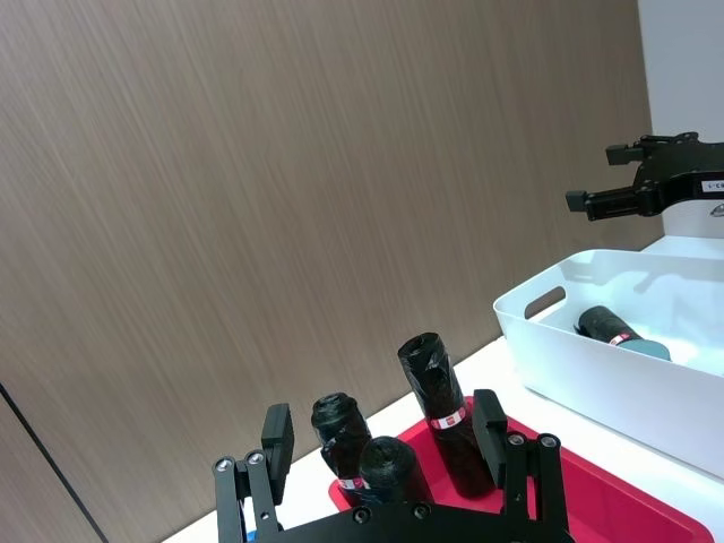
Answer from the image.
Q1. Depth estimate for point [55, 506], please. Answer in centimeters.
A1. about 45.9 cm

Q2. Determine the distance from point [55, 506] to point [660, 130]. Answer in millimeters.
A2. about 1024 mm

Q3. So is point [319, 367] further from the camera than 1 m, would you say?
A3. nope

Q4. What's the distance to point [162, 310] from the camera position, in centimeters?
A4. about 48.2 cm

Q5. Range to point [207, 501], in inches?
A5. about 20.8 in

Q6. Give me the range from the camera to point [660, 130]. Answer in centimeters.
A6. about 77.8 cm

